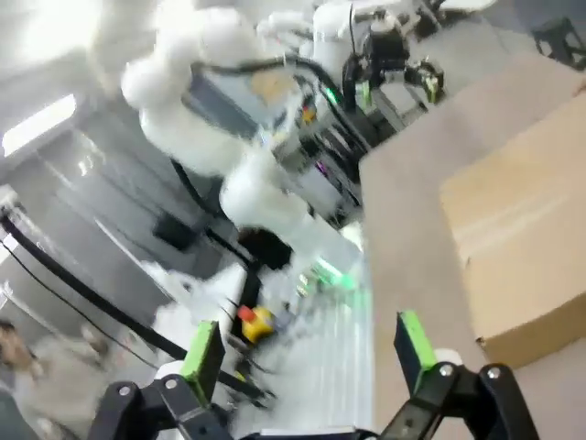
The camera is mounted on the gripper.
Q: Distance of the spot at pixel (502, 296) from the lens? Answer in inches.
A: Roughly 10.5 in from the viewpoint.
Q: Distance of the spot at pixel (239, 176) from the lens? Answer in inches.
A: Roughly 27.8 in from the viewpoint.
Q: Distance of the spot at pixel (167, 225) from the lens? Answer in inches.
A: Roughly 98.2 in from the viewpoint.
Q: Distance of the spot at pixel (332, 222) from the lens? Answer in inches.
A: Roughly 98.1 in from the viewpoint.
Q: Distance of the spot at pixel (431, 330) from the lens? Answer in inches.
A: Roughly 16.2 in from the viewpoint.
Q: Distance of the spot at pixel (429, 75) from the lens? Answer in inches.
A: Roughly 16.6 in from the viewpoint.
